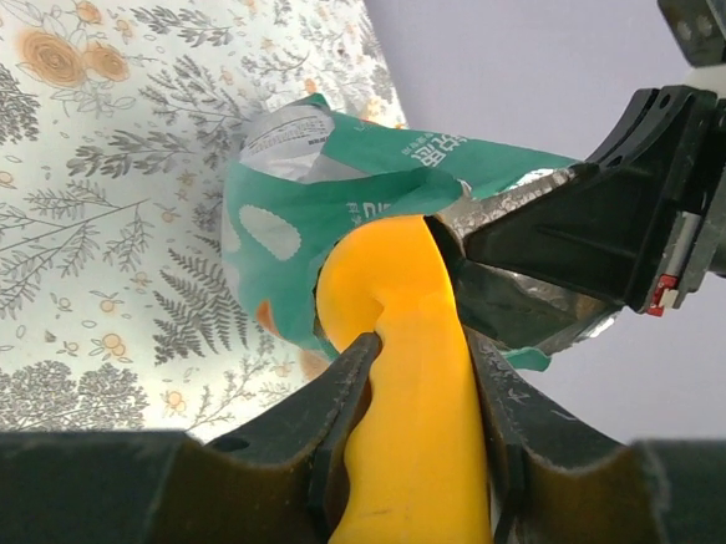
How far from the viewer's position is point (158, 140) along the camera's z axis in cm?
45.2

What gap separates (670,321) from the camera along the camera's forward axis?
723mm

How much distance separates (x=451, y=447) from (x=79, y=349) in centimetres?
33.5

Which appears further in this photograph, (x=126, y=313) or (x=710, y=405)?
(x=710, y=405)

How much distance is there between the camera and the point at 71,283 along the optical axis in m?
0.370

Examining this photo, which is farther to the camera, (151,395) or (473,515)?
(151,395)

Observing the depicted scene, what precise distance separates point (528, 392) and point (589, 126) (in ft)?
2.334

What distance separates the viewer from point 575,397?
2.732 ft

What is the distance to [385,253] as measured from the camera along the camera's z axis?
0.176 m

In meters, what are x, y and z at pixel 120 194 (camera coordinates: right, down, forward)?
(-0.174, -0.056, 0.414)

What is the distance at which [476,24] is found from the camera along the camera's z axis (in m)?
0.755

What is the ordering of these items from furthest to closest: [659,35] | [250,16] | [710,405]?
[710,405] → [659,35] → [250,16]

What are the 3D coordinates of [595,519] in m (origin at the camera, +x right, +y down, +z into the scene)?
(0.020, 0.021, 0.043)

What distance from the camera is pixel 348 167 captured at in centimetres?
26.0

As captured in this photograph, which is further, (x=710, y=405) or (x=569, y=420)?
(x=710, y=405)

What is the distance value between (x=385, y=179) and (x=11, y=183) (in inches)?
9.99

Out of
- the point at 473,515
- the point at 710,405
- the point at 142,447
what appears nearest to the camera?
the point at 142,447

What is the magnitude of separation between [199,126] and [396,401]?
0.443 meters

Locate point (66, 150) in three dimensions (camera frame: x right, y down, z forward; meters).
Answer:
(-0.200, -0.083, 0.391)

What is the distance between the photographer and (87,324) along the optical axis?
0.370 meters

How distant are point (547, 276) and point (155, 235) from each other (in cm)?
30.3

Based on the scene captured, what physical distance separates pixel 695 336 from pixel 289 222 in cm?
67.1

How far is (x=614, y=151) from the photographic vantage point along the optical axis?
0.237 m
